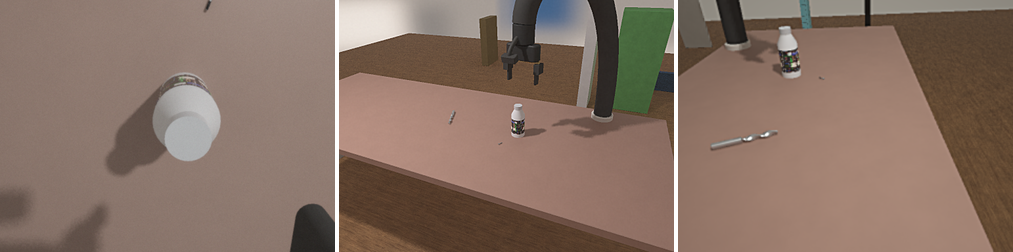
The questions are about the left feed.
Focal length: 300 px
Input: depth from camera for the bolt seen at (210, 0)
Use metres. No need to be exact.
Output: 0.28 m.
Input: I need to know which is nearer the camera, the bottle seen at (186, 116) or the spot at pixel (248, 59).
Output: The bottle seen at (186, 116).
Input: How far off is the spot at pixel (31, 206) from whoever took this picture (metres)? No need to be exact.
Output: 0.36 m.
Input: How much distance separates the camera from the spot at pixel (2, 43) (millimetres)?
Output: 303 mm.
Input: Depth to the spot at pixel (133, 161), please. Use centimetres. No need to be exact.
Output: 34 cm.
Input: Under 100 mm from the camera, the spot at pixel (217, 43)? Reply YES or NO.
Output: NO.
